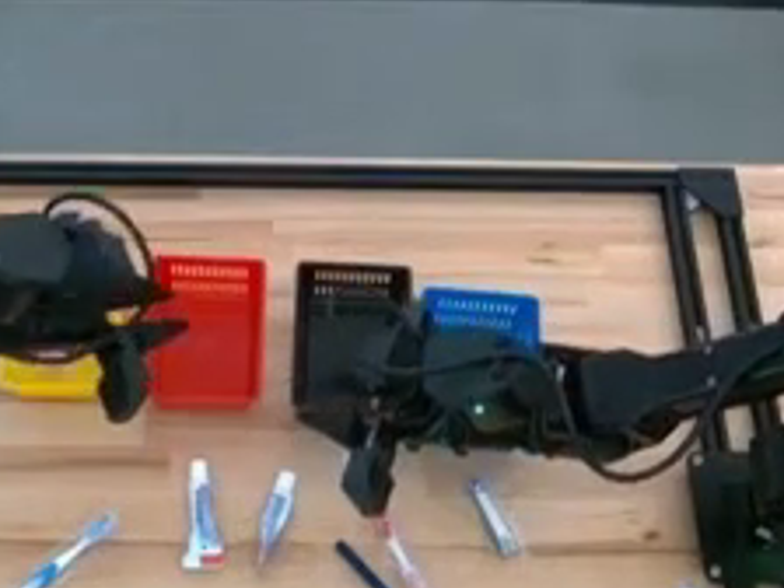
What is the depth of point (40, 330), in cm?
85.1
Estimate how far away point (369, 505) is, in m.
0.874
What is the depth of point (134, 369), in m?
0.847
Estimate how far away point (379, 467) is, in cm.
86.5
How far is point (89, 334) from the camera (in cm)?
87.7
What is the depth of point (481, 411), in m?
0.790
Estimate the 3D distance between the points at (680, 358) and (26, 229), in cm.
46.6
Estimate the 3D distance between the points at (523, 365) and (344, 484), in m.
0.175
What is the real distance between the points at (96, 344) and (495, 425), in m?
0.316
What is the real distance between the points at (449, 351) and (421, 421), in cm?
9.8
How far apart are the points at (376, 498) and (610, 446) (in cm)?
18.0
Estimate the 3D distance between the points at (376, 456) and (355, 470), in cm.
2.1
